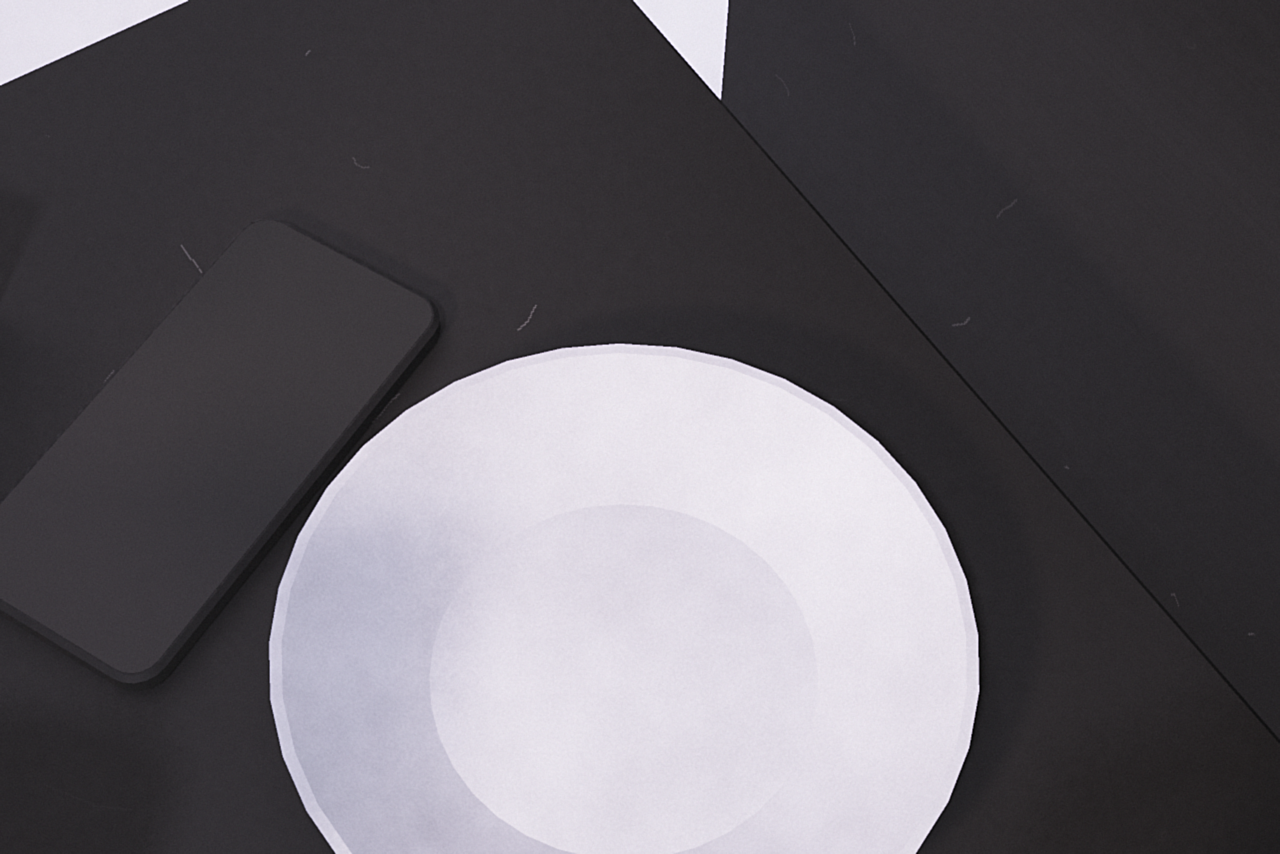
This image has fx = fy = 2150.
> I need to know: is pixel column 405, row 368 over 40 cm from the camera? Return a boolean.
true
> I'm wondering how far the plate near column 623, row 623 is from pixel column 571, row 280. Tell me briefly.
Just about 11.4 cm.
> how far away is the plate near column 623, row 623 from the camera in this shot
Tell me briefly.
56.4 cm or so.
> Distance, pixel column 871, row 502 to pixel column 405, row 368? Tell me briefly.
Estimated: 13.6 cm.
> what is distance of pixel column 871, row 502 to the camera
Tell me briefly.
Pixel column 871, row 502 sits about 56.7 cm away.
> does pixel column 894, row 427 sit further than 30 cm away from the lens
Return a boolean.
true
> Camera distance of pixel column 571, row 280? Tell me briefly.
Roughly 62.6 cm.
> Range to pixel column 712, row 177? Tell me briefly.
It's about 64.7 cm away.
